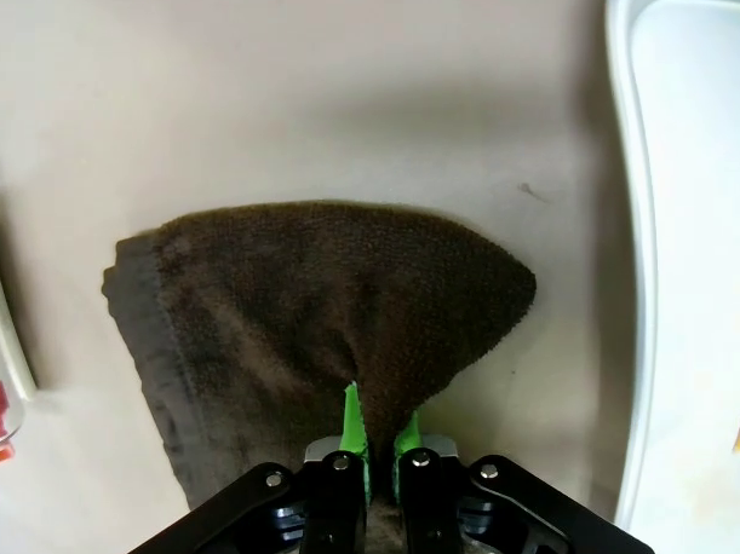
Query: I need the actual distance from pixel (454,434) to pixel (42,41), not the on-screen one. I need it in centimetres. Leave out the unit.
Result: 25.2
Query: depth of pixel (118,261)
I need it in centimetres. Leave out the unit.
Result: 15.5
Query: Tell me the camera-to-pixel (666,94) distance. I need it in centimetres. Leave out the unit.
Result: 11.5
